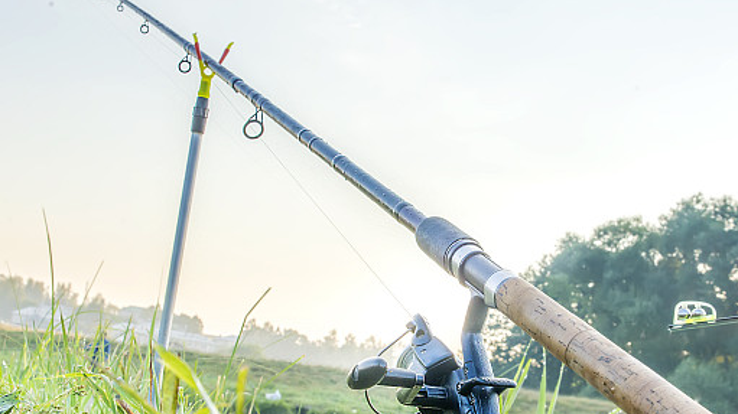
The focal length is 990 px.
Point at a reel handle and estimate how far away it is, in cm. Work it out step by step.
Location: (381, 375)
Edge pixels: (347, 375), (423, 378)
Apparent size = sqrt((423 - 347)^2 + (378 - 375)^2) = 76 px
True size ≈ 5.7 cm
Depth = focal length * true size / apparent size = 990 * 5.7 / 76 = 74.2 cm
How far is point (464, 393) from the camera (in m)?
0.762
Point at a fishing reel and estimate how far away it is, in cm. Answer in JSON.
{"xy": [446, 384], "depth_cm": 78.3}
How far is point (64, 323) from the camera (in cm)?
104.5
